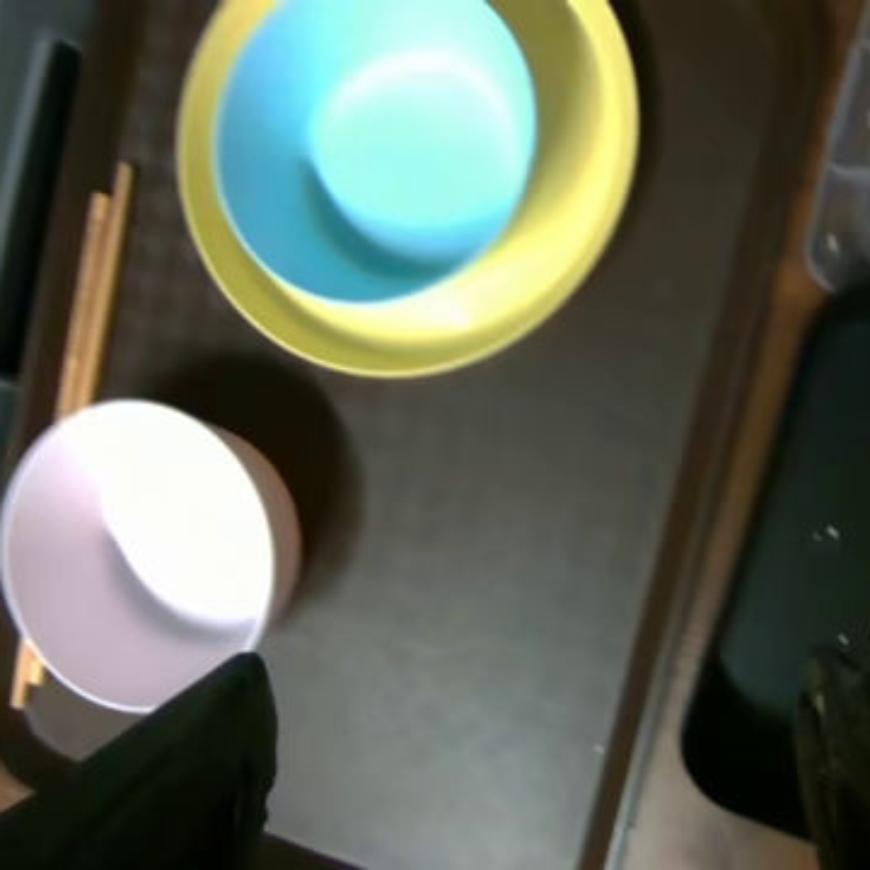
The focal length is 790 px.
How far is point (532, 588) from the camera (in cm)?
31.8
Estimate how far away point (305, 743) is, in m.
0.339
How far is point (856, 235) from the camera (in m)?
0.284
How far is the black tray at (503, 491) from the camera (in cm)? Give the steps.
Real size ≈ 30.0 cm
Edges: (38, 309), (720, 463)
Apparent size = √((720 − 38)² + (463 − 309)²) = 699 px
Depth = focal length × real size ÷ apparent size = 790 × 30.0 ÷ 699 = 33.9 cm
